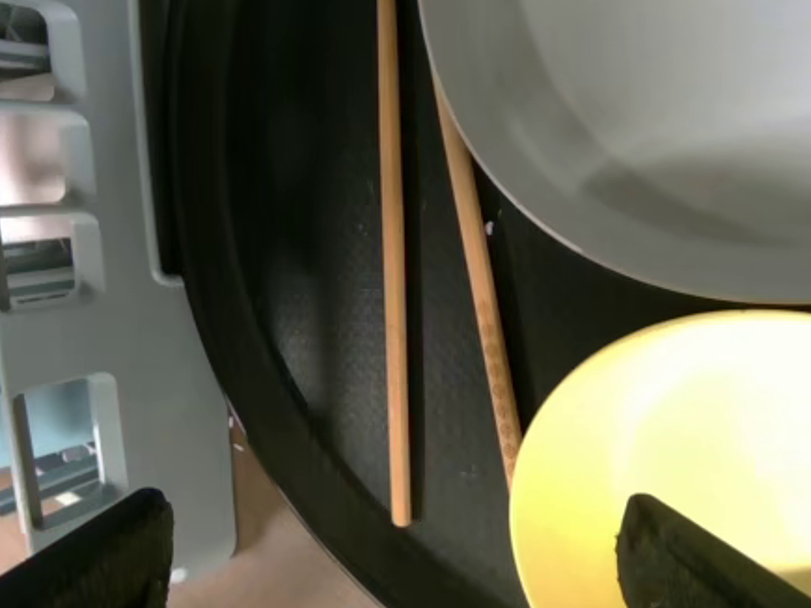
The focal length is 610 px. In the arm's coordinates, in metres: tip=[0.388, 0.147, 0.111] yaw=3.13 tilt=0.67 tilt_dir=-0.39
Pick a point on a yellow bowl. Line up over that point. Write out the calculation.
Yellow bowl: at (797, 424)
Going straight down, the gripper lands at: (556, 401)
Offset right in the picture ~ 0.048 m
Offset up in the picture ~ -0.008 m
Picture right, in the arm's axes = (cos(yaw), sin(yaw)) = (cos(3.13), sin(3.13)) = (-1.000, 0.012)
Picture up, in the arm's axes = (-sin(yaw), cos(yaw)) = (-0.012, -1.000)
Move = offset right * picture right + offset up * picture up = 0.048 * (-1.000, 0.012) + (-0.008) * (-0.012, -1.000) = (-0.048, 0.009) m
Target = tip + move = (0.388, 0.147) + (-0.048, 0.009) = (0.340, 0.156) m
Length of the move = sqrt((-0.048)**2 + 0.009**2) = 0.049 m
Lined up before the move (within 0.02 m)? 0.049 >= 0.02, so no
